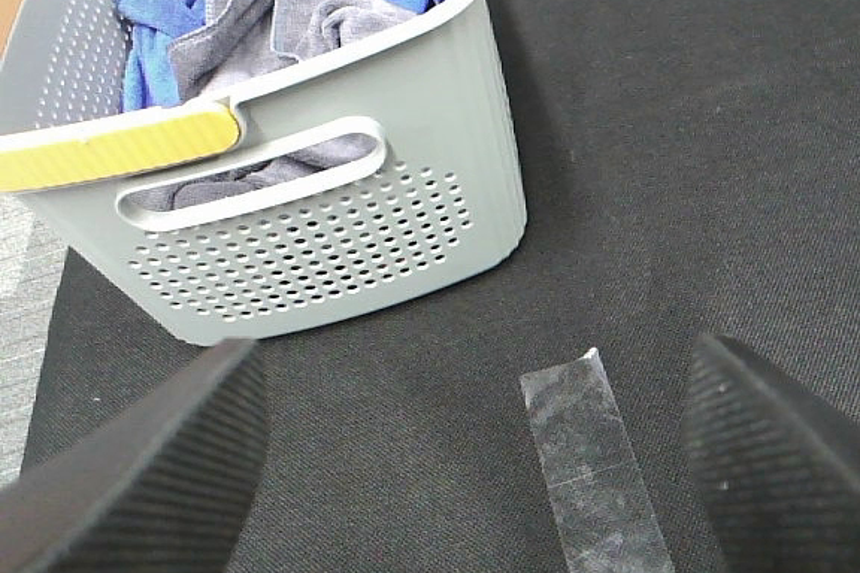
If I crop the image to keep only what lies left of the gripper, will the yellow strip still be in the crop?

Yes

If the wrist camera were remounted upside down, on which side of the yellow strip would the gripper show up in its photos, right or left?

Left

